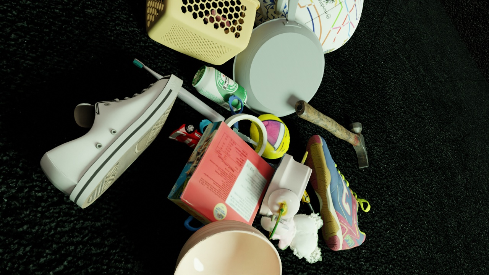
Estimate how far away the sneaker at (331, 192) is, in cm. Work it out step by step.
Opposite edges: (316, 134), (345, 250)
Actual size across the line of sight ≈ 25.2 cm
Size in the image = sqrt((345 - 316)^2 + (250 - 134)^2) = 120 px
Focal length ≈ 350 px
Depth = focal length * actual size / size in the image = 350 * 25.2 / 120 = 73.5 cm
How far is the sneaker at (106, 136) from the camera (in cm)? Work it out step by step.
Opposite edges: (174, 75), (63, 192)
Actual size across the line of sight ≈ 22.7 cm
Size in the image = sqrt((174 - 63)^2 + (192 - 75)^2) = 161 px
Depth = focal length * actual size / size in the image = 350 * 22.7 / 161 = 49.3 cm
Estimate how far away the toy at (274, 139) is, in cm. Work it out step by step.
Opposite edges: (270, 114), (270, 159)
Actual size across the line of sight ≈ 9.1 cm
Size in the image = 159 - 114 = 45 px
Depth = focal length * actual size / size in the image = 350 * 9.1 / 45 = 70.8 cm
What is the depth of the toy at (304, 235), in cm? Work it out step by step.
Opposite edges: (312, 212), (311, 263)
Actual size across the line of sight ≈ 9.6 cm
Size in the image = sqrt((312 - 311)^2 + (263 - 212)^2) = 51 px
Depth = focal length * actual size / size in the image = 350 * 9.6 / 51 = 65.9 cm
